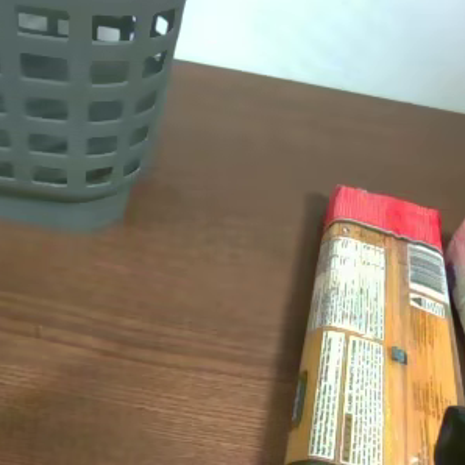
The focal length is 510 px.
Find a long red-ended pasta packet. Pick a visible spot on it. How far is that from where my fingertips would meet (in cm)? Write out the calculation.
Where the fingertips would meet: pixel (186, 430), depth ≈ 9.5 cm
Long red-ended pasta packet: pixel (376, 392), depth ≈ 24.7 cm
Ahead = object depth − fingertip depth = 24.7 − 9.5 = 15.2 cm
Right of the fingertips ≈ 9.3 cm
Down from the fingertips ≈ 3.8 cm
Distance = √(ahead² + right² + down²) = √(15.2² + 9.3² + 3.8²) = 18.2 cm
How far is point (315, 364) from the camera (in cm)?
25.9
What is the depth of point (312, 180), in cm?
43.8
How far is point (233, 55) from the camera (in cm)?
58.0
